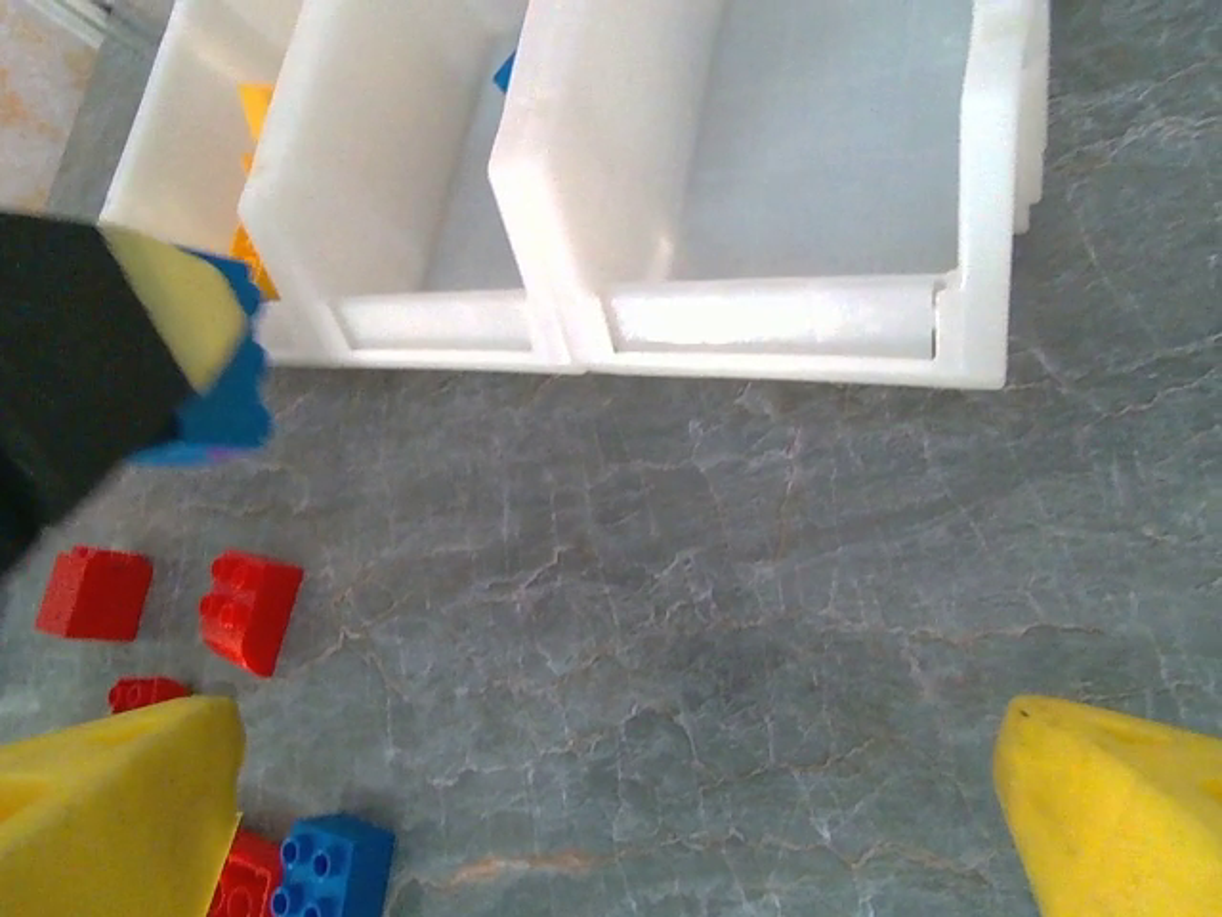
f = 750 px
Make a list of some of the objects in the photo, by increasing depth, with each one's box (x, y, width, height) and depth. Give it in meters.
white plastic divided bin: [103, 0, 945, 388]; 0.241 m
red toy brick: [208, 829, 75, 88]; 0.264 m
red toy brick: [200, 552, 104, 124]; 0.304 m
yellow toy brick: [239, 84, 36, 57]; 0.307 m
red toy brick: [36, 546, 117, 96]; 0.355 m
yellow toy brick: [231, 224, 48, 76]; 0.367 m

